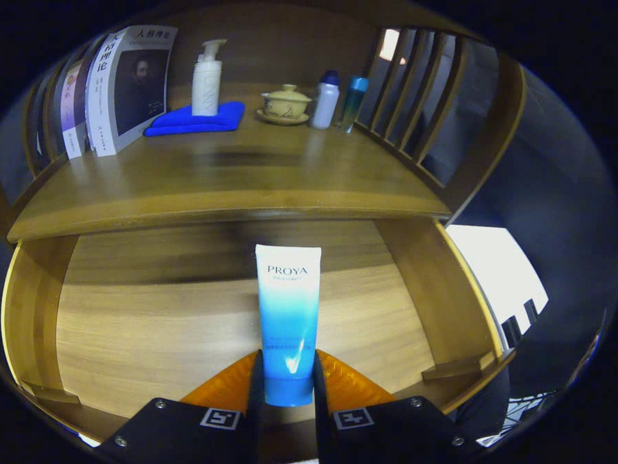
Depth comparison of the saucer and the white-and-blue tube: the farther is the saucer.
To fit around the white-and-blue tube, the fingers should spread 0.031 m.
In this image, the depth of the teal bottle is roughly 0.288 m.
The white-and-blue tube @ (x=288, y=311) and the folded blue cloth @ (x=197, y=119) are 0.307 m apart.
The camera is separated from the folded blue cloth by 0.239 m.
